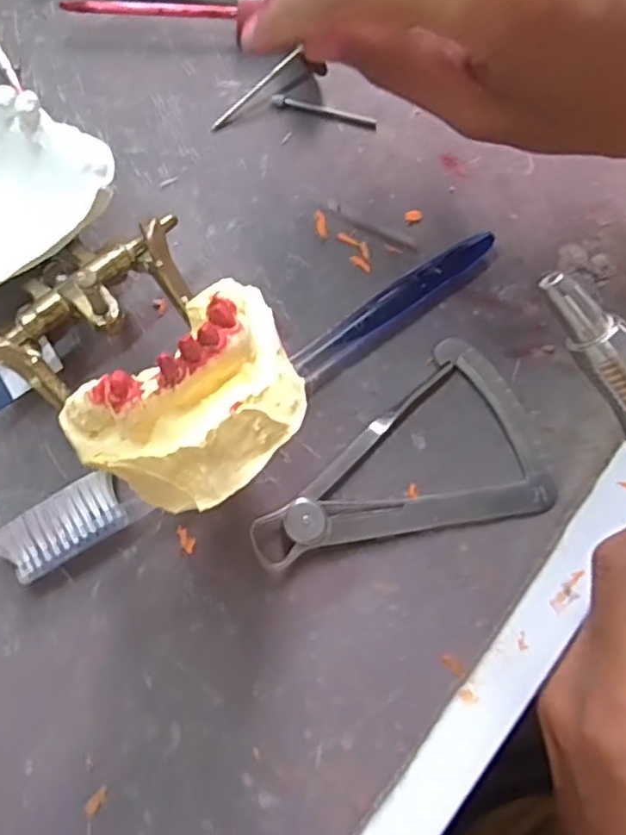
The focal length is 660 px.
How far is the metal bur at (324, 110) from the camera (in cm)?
25.8
